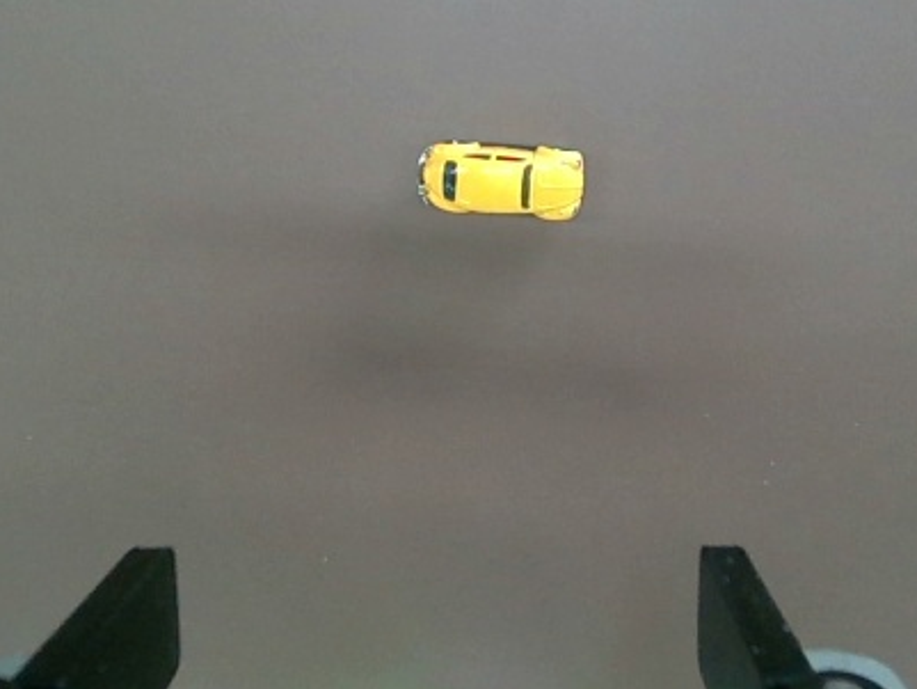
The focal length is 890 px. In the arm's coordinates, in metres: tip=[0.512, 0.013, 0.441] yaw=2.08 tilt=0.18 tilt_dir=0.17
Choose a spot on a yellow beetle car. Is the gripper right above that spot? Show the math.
Yellow beetle car: at (467, 179)
Where the gripper would land: (519, 152)
Gap right in the picture ≈ -0.032 m
Gap up in the picture ≈ -0.015 m
Picture right, in the arm's axes = (cos(yaw), sin(yaw)) = (cos(2.08), sin(2.08)) = (-0.487, 0.873)
Picture up, in the arm's axes = (-sin(yaw), cos(yaw)) = (-0.873, -0.487)
Move = gap right × picture right + gap up × picture up = -0.032 × (-0.487, 0.873) + (-0.015) × (-0.873, -0.487) = (0.029, -0.021) m
New position = tip + move = (0.512, 0.013) + (0.029, -0.021) = (0.541, -0.008) m
Length of the move = √(0.029² + (-0.021)²) = 0.036 m
Lined up (within 0.02 m)? 0.036 ≥ 0.02, so no
